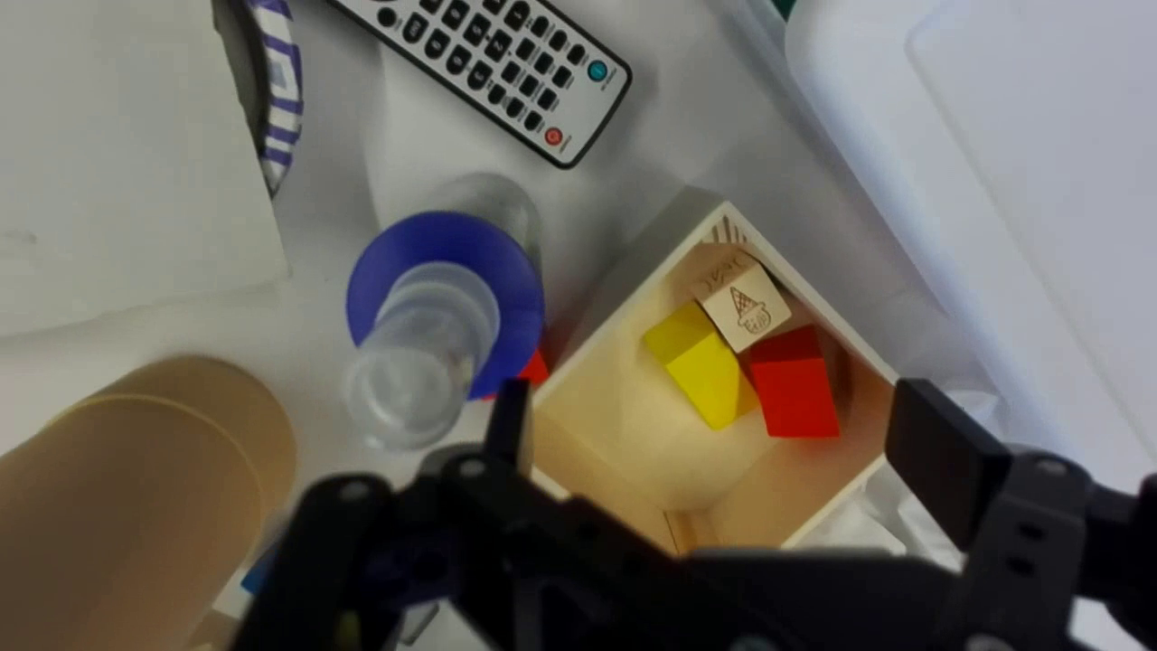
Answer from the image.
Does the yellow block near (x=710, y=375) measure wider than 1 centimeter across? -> yes
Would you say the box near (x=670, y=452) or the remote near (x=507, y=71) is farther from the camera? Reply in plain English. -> Looks like the box.
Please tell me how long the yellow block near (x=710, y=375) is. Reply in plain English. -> I'd say 5.7 centimeters.
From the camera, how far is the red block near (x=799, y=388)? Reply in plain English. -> Around 29.5 centimeters.
